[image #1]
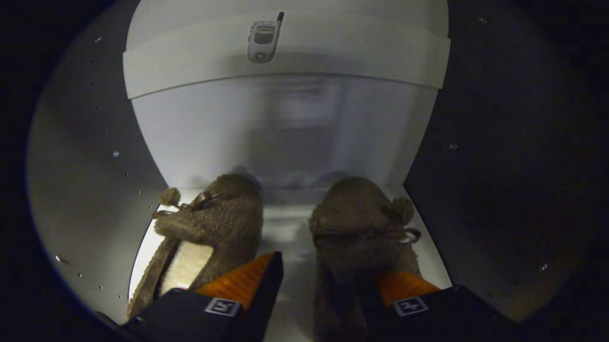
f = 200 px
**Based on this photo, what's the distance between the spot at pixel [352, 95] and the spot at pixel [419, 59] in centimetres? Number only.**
7.7

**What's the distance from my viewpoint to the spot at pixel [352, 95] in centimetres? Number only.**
16.5

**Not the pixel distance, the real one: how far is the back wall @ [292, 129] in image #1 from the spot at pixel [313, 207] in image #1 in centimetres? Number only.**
10.1

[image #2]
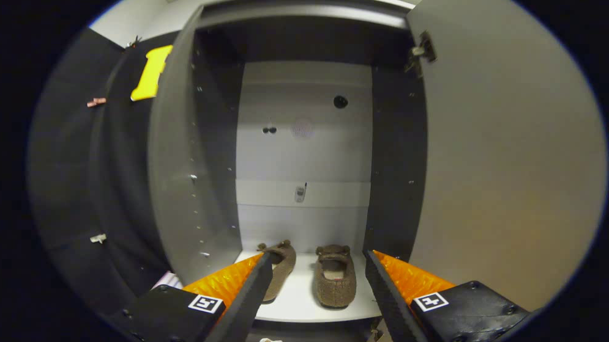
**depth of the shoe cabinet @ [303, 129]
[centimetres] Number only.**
46.3

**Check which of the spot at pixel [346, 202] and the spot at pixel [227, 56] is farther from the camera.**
spot at pixel [346, 202]

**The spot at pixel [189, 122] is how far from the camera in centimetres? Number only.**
26.4

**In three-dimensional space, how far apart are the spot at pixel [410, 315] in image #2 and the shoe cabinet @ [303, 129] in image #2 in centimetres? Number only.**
44.9

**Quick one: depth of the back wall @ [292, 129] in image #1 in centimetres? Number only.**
19.1

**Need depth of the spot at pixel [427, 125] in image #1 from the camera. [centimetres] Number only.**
18.2

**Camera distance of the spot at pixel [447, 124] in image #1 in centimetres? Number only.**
15.0

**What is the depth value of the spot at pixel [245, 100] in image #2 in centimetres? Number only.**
45.4

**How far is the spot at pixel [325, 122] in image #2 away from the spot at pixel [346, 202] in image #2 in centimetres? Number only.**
22.7

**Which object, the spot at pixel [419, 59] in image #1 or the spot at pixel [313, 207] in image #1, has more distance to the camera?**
spot at pixel [313, 207] in image #1

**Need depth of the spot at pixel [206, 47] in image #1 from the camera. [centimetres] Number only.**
12.5

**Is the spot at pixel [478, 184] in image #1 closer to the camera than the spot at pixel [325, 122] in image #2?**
Yep

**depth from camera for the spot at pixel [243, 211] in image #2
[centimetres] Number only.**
49.4

